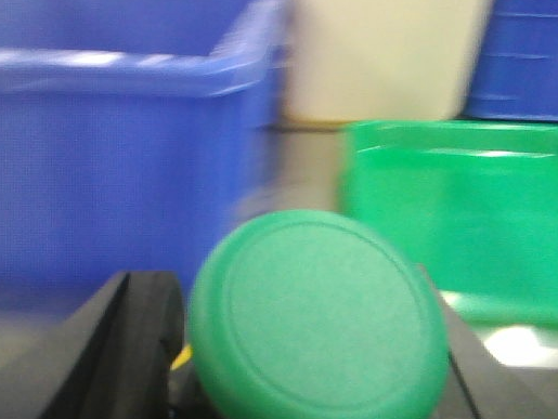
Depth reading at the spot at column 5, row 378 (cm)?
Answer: From where the picture was taken, the spot at column 5, row 378 is about 7.6 cm away.
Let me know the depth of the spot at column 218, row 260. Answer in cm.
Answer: The spot at column 218, row 260 appears at a camera distance of 8.7 cm.
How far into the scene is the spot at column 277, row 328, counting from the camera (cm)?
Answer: The spot at column 277, row 328 appears at a camera distance of 7.8 cm.
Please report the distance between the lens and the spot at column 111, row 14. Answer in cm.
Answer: The scene depth at the spot at column 111, row 14 is 72.4 cm.
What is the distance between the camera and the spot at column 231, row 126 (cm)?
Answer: The picture puts the spot at column 231, row 126 at a depth of 32.0 cm.
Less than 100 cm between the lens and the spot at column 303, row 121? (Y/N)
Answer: Y
